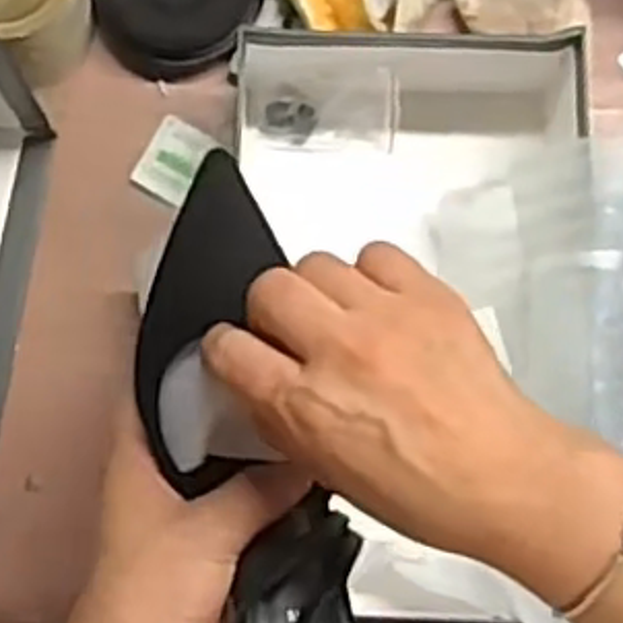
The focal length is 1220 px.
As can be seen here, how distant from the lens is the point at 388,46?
2.144 feet

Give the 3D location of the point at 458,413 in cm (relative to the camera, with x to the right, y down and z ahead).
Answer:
(4.8, 3.3, 40.3)

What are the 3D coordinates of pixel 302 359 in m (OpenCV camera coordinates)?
(-0.003, 0.016, 0.408)

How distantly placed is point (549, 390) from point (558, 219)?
3.44 inches

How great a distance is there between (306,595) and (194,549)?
1.81 inches

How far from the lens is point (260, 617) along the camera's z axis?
43.2 centimetres

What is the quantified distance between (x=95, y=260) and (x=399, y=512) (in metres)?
0.330

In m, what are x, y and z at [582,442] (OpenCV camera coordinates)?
(0.088, 0.043, 0.406)

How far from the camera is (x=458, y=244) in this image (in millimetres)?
678

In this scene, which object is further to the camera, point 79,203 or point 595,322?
point 79,203

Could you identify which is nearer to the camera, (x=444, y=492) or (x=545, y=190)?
(x=444, y=492)

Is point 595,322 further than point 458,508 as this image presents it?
Yes

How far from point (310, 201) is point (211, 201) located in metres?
0.225

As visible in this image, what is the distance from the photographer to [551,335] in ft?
2.023

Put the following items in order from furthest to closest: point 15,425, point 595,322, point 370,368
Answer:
1. point 15,425
2. point 595,322
3. point 370,368

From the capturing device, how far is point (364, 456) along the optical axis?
0.396 metres

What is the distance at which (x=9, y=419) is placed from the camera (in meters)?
0.664

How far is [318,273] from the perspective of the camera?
1.383 ft

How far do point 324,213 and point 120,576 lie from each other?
323 mm

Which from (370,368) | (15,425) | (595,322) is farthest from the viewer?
(15,425)

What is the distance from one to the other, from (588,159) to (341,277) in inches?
9.28

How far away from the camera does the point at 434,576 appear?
2.041ft

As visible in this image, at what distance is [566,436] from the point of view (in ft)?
1.335
